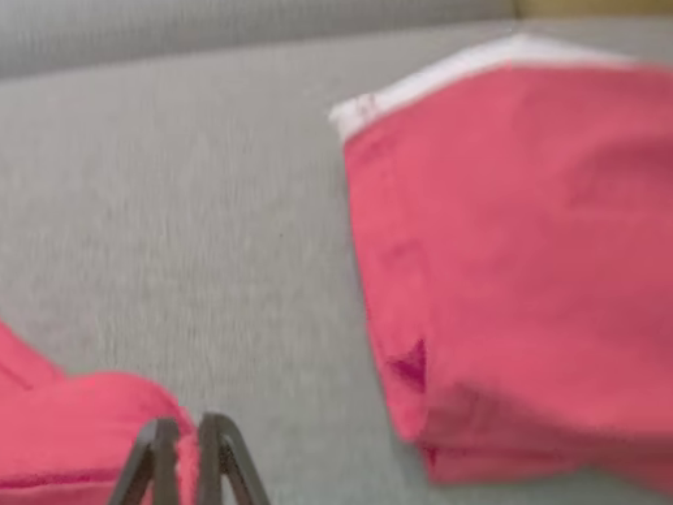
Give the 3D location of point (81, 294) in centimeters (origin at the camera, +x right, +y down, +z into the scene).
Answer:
(-9.0, 1.3, 22.0)

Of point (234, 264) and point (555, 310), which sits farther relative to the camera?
point (234, 264)

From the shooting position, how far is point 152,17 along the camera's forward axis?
500mm

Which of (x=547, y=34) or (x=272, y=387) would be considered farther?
(x=547, y=34)

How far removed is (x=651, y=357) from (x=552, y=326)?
0.024 meters

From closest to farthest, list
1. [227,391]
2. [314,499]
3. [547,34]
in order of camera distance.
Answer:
[314,499], [227,391], [547,34]

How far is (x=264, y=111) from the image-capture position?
31.9cm

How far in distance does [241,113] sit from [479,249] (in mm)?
151

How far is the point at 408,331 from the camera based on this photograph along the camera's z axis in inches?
7.75

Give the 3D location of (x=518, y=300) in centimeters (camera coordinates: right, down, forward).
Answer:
(5.0, 1.4, 19.9)

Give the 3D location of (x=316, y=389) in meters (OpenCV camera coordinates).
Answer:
(-0.005, 0.042, 0.199)

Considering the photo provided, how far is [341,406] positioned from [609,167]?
4.13 inches

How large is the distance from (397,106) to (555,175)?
0.221 feet

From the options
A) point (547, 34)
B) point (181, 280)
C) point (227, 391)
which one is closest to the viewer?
point (227, 391)

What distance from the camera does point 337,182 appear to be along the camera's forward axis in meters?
0.274

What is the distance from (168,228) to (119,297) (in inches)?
1.56

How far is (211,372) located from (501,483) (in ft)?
0.293

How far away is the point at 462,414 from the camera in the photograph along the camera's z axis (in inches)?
6.75

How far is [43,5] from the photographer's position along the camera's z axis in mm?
500

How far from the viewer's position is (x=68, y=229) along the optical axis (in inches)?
9.70

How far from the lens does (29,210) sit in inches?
10.06

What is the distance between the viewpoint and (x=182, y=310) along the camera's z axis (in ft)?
0.714

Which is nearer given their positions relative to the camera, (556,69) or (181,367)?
(181,367)
